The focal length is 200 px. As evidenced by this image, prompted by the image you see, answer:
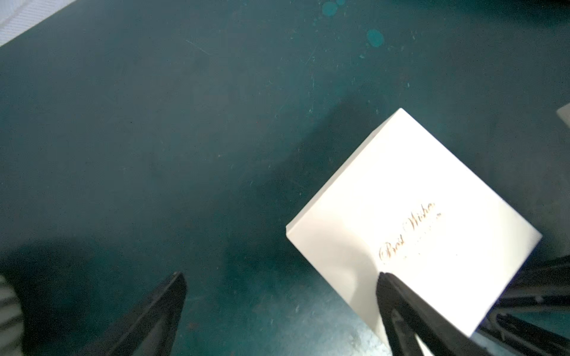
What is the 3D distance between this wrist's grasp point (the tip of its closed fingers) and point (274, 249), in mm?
36

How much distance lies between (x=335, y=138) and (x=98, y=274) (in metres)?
0.18

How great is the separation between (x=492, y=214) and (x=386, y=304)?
0.219ft

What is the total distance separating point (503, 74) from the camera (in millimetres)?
146

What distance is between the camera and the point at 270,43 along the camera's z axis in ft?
0.51

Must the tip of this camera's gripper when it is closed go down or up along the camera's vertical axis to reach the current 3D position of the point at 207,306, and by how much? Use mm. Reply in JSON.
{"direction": "down", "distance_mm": 29}

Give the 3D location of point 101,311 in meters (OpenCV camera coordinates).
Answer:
(-0.117, 0.083, 0.127)

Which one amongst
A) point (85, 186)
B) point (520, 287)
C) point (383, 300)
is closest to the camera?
point (383, 300)

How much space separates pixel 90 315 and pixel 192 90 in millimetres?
155

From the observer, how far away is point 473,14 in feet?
0.51

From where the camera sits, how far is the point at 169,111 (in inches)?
5.83

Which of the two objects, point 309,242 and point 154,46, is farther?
point 154,46

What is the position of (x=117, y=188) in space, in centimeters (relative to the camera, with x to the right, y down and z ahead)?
(-11.7, 1.0, 14.0)

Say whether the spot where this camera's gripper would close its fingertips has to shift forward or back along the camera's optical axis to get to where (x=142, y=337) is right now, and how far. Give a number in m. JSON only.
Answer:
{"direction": "back", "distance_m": 0.029}

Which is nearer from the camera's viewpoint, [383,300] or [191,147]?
[383,300]

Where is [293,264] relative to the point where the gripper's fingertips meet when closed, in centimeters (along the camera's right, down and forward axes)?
(0.6, 0.5, 3.4)

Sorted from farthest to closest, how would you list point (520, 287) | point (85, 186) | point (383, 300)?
1. point (85, 186)
2. point (520, 287)
3. point (383, 300)

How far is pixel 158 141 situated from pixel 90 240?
7.6cm

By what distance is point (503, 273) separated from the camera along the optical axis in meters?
0.09

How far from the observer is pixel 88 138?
147 mm

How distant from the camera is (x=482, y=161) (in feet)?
0.45

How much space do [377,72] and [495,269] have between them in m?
0.13

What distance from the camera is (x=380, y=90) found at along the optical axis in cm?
14.6

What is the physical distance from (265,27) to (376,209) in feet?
0.49

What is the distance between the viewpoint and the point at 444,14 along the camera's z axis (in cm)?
15.5

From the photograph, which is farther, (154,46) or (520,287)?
(154,46)

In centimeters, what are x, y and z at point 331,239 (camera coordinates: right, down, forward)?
(2.3, 3.0, 9.6)
